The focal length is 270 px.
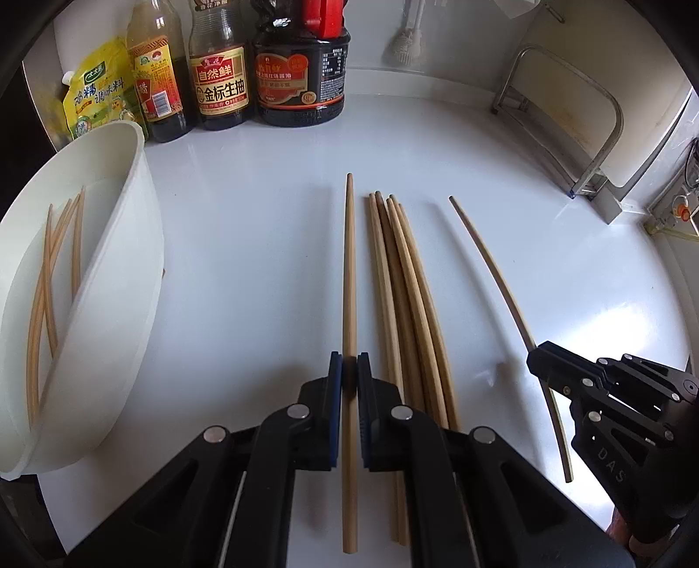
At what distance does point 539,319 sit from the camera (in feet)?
0.554

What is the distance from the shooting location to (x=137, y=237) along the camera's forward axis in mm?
100

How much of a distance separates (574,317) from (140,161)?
33.1cm

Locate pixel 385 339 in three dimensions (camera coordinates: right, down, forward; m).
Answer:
(0.021, 0.026, 0.149)

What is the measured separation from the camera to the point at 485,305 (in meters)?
0.169

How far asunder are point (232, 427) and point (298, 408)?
0.234 ft

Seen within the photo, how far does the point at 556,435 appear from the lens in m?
0.111

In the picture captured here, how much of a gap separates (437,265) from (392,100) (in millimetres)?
279

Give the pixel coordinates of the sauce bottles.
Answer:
(223, 74)

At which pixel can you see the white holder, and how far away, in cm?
(118, 306), 8.7 cm

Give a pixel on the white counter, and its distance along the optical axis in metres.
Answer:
[271,245], 0.173 metres

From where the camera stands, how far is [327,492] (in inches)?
4.35

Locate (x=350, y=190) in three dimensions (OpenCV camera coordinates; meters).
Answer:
(0.001, -0.074, 0.184)

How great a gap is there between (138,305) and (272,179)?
0.147 m

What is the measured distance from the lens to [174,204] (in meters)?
0.185

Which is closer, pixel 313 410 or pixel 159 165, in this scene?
pixel 313 410

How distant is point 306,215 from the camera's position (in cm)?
18.7

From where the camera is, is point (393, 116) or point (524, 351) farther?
point (393, 116)

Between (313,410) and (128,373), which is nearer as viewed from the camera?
(313,410)

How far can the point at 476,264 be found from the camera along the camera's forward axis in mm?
184

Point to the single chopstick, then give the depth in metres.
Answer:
[349, 271], 0.151 metres
